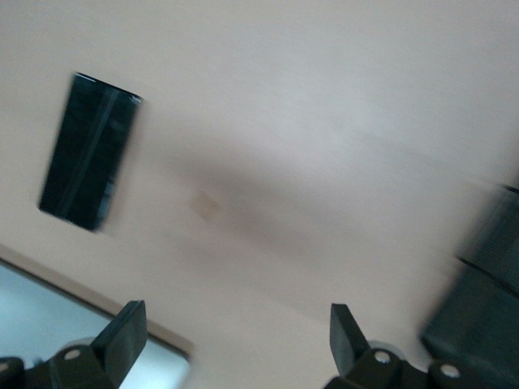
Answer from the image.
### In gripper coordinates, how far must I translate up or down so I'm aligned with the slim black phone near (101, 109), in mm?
Up by 131 millimetres.

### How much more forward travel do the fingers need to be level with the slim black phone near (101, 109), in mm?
184 millimetres.

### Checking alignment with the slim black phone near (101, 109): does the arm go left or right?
Left.

